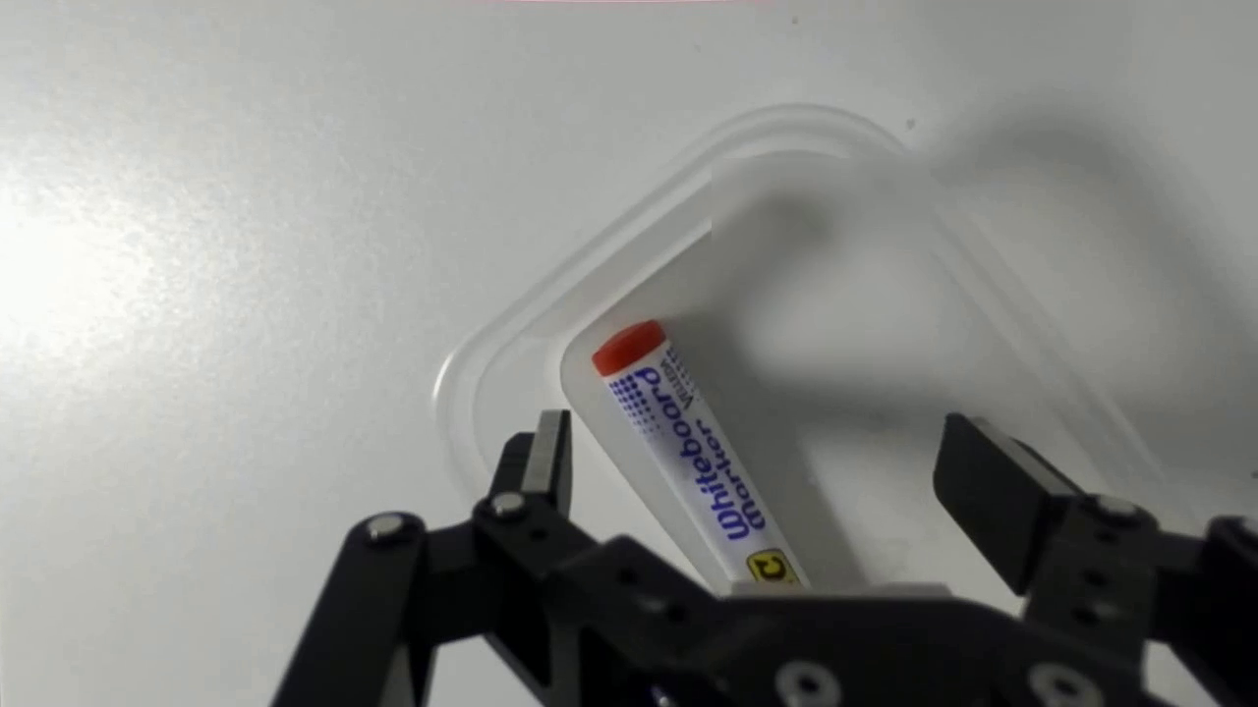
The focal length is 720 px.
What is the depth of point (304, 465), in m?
0.211
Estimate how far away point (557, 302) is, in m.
0.194
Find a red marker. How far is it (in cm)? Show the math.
Position in the image: (683, 446)
Edge pixels: (672, 483), (732, 447)
Span in the image = sqrt((732 - 672)^2 + (483 - 447)^2) = 70 px
Real span: about 1.7 cm
Depth = focal length * real span / span in the image = 720 * 1.7 / 70 = 17.5 cm
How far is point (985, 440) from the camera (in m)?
0.143
